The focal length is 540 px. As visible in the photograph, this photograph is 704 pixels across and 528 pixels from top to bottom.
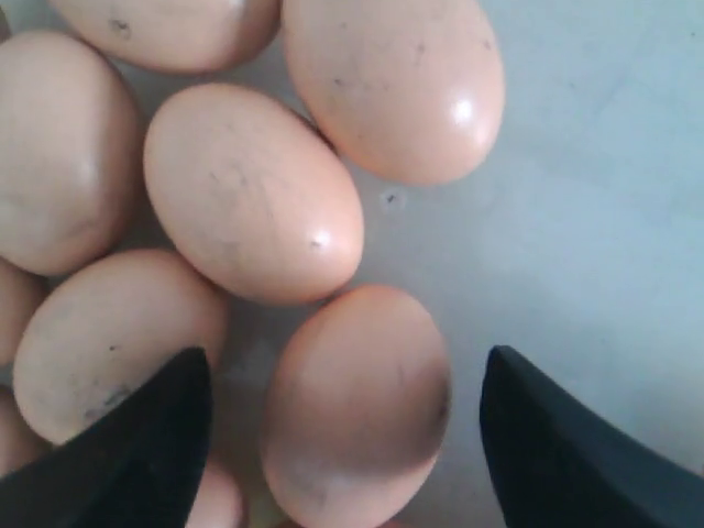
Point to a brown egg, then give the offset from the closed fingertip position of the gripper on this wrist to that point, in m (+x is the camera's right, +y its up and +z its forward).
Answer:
(356,407), offset (0.002, -0.001, -0.013)

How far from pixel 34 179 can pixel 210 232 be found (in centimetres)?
4.1

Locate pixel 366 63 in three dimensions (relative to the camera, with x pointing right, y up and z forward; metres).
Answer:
(0.003, 0.033, 0.102)

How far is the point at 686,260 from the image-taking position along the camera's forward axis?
0.14 meters

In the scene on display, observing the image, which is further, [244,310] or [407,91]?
[244,310]

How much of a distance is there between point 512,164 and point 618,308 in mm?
46

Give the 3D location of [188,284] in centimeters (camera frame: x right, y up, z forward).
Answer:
(-3.7, -1.0, 12.3)

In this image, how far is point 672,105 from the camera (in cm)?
13.8

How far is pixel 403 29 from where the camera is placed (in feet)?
0.33

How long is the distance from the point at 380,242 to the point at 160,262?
0.191ft

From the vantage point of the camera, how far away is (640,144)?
0.459 ft

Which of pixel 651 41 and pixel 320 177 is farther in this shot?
pixel 651 41

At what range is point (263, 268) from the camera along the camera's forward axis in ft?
0.37

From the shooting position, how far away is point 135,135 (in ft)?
0.43

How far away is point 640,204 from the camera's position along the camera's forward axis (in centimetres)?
14.0

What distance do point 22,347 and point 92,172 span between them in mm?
41

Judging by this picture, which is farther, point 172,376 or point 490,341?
point 490,341

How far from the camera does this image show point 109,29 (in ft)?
0.37
